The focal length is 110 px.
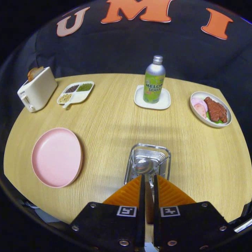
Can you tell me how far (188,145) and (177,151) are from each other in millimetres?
44

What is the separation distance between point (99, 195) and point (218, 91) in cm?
78.1

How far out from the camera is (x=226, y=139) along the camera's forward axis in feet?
0.942

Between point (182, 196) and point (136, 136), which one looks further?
point (136, 136)

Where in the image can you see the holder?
(148,161)

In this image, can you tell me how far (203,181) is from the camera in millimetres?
220

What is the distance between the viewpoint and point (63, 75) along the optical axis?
0.739m

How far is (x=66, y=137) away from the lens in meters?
0.333

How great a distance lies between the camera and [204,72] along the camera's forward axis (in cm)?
47.0

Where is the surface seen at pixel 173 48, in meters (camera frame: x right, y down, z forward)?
(0.209, -0.453, 0.414)

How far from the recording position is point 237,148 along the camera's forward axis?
0.257 meters

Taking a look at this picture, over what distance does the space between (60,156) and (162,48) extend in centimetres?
68.0

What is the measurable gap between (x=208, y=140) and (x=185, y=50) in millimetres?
514

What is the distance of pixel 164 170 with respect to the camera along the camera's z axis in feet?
0.832

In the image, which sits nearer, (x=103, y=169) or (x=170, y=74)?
(x=103, y=169)

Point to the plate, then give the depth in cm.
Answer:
(57, 156), 29.9 cm

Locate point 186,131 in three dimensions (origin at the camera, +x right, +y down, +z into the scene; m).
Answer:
(0.189, 0.018, 0.326)

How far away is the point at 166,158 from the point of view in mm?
271

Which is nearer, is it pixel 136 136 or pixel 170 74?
pixel 136 136
